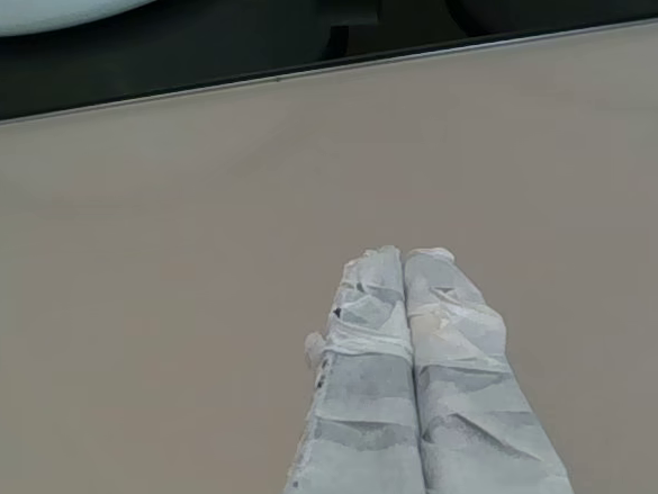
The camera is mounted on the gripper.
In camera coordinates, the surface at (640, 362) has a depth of 25.0cm.
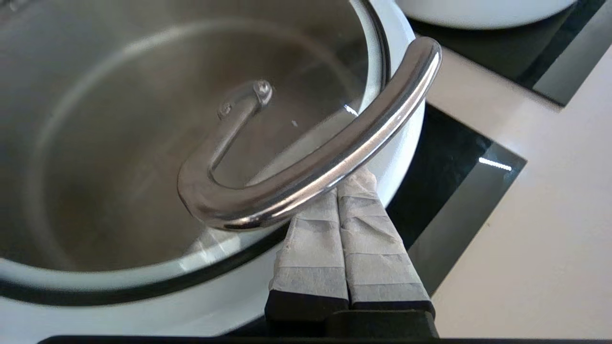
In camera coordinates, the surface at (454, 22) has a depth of 35.8cm.
